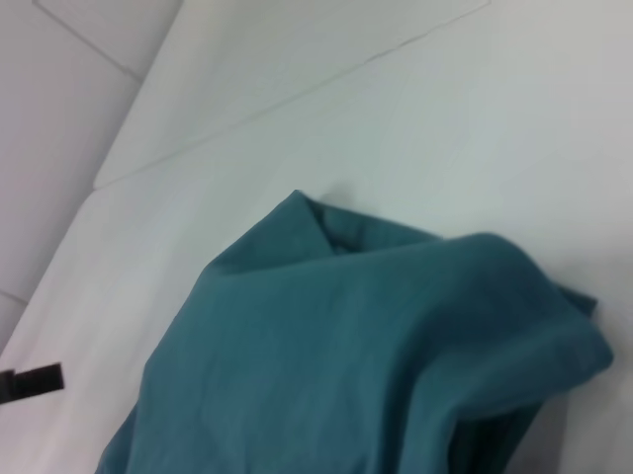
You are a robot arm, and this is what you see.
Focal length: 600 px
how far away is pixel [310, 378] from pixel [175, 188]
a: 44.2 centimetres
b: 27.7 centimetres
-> a
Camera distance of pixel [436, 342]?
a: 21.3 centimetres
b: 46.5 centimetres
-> a
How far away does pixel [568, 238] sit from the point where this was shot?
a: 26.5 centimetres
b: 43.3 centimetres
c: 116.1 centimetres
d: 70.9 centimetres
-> a
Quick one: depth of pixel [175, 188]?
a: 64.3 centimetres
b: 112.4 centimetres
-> a
